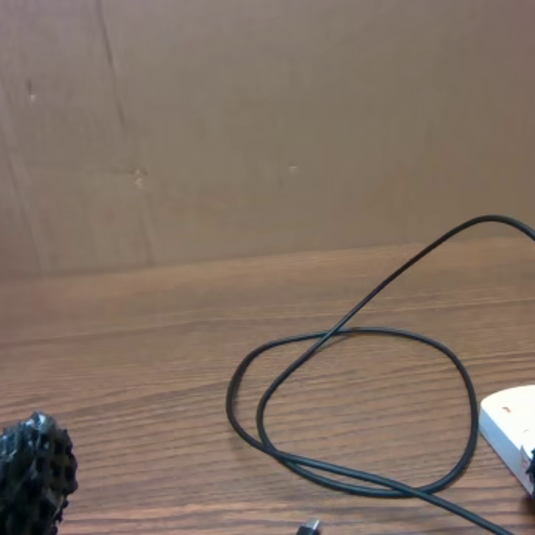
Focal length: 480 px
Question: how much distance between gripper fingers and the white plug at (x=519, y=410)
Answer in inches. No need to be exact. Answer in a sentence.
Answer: From the end effector fingertips to the white plug at (x=519, y=410) it is 11 inches.

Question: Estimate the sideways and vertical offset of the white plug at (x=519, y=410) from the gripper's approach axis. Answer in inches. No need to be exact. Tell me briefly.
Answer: Shift 5 inches to the right and 6 inches down.

